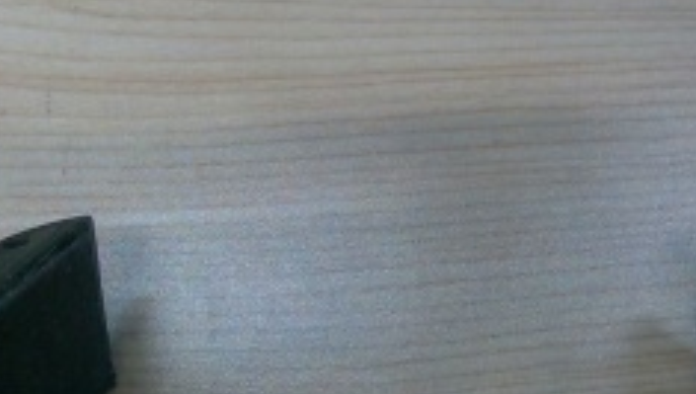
### What's the camera's distance to the surface at 182,137 (inches)? Digits only.
4.5

### Calculate the distance from the surface at 629,383 to the surface at 235,356. I need it in inches. Digits only.
2.4

### What's the z-distance of the surface at 235,356 from the camera (inches)? Digits only.
3.9

### I want to know how far the surface at 676,356 is from the camera. I need it in inches. Digits only.
3.8

### Camera distance of the surface at 629,383 (inches)? Digits only.
3.9

